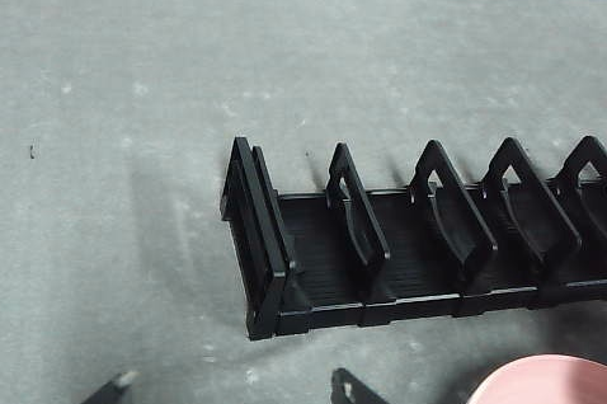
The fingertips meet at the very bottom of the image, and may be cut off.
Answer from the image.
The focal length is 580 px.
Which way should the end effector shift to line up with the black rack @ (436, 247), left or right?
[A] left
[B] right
B
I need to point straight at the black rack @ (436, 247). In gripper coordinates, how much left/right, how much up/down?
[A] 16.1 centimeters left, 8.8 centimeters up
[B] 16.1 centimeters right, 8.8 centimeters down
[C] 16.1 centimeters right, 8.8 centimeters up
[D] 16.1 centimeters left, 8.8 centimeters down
B
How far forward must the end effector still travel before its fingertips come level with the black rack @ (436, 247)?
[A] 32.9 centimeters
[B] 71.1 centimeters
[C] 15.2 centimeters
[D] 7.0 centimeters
A
